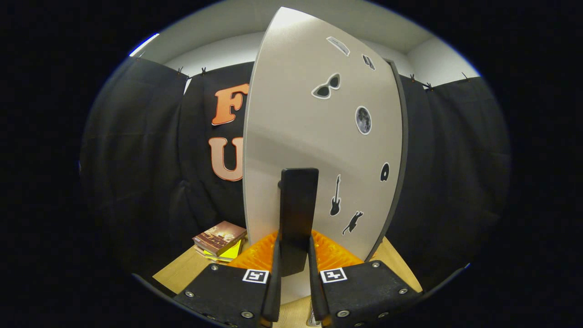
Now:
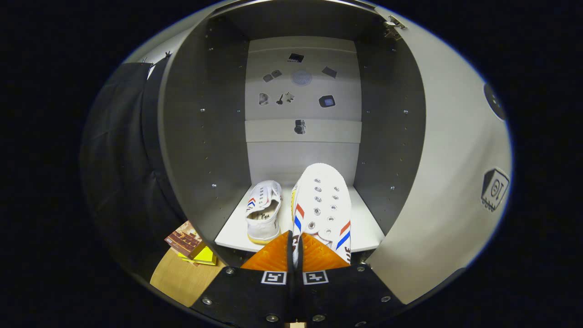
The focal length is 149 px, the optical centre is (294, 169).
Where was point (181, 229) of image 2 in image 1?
[209, 231]
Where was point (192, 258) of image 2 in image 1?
[218, 256]
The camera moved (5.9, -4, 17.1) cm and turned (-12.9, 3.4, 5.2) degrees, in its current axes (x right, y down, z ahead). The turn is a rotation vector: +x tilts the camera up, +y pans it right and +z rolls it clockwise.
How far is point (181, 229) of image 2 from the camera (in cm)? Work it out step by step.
Same point in image 1: (209, 231)
Lens distortion: too large to triangulate
Depth by eye ≈ 45.8 cm
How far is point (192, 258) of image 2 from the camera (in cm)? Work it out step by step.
Same point in image 1: (218, 256)
Lens distortion: too large to triangulate
Depth by eye ≈ 35.2 cm
